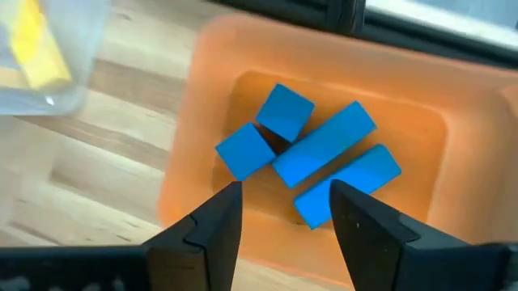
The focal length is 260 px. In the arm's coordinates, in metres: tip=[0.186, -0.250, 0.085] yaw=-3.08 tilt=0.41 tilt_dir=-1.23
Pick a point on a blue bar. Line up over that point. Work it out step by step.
Blue bar: pixel (350, 125)
Going straight down, the gripper lands at: (292, 176)
Error right in the picture ≈ 0.041 m
Error up in the picture ≈ 0.037 m
Picture right, in the arm's axes = (cos(yaw), sin(yaw)) = (cos(-3.08), sin(-3.08)) = (-0.998, -0.062)
Picture up, in the arm's axes = (-sin(yaw), cos(yaw)) = (0.062, -0.998)
Move = error right × picture right + error up × picture up = 0.041 × (-0.998, -0.062) + 0.037 × (0.062, -0.998) = (-0.039, -0.039) m
Target = tip + move = (0.186, -0.250) + (-0.039, -0.039) = (0.147, -0.289) m
Length of the move = √((-0.039)² + (-0.039)²) = 0.055 m
Lined up already (within 0.02 m)? 0.055 ≥ 0.02, so no
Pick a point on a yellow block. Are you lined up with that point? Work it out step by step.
Yellow block: pixel (35, 48)
Going straight down, the gripper lands at: (292, 176)
Error right in the picture ≈ -0.203 m
Error up in the picture ≈ 0.100 m
Picture right, in the arm's axes = (cos(yaw), sin(yaw)) = (cos(-3.08), sin(-3.08)) = (-0.998, -0.062)
Picture up, in the arm's axes = (-sin(yaw), cos(yaw)) = (0.062, -0.998)
Move = error right × picture right + error up × picture up = -0.203 × (-0.998, -0.062) + 0.100 × (0.062, -0.998) = (0.209, -0.087) m
Target = tip + move = (0.186, -0.250) + (0.209, -0.087) = (0.395, -0.337) m
Length of the move = √(0.209² + (-0.087)²) = 0.226 m
Lined up (within 0.02 m)? 0.226 ≥ 0.02, so no
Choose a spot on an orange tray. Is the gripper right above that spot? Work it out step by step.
Orange tray: pixel (439, 102)
Going straight down, the gripper lands at: (292, 176)
Error right in the picture ≈ 0.111 m
Error up in the picture ≈ 0.056 m
Picture right, in the arm's axes = (cos(yaw), sin(yaw)) = (cos(-3.08), sin(-3.08)) = (-0.998, -0.062)
Picture up, in the arm's axes = (-sin(yaw), cos(yaw)) = (0.062, -0.998)
Move = error right × picture right + error up × picture up = 0.111 × (-0.998, -0.062) + 0.056 × (0.062, -0.998) = (-0.107, -0.063) m
Target = tip + move = (0.186, -0.250) + (-0.107, -0.063) = (0.079, -0.313) m
Length of the move = √((-0.107)² + (-0.063)²) = 0.124 m
Lined up (within 0.02 m)? 0.124 ≥ 0.02, so no
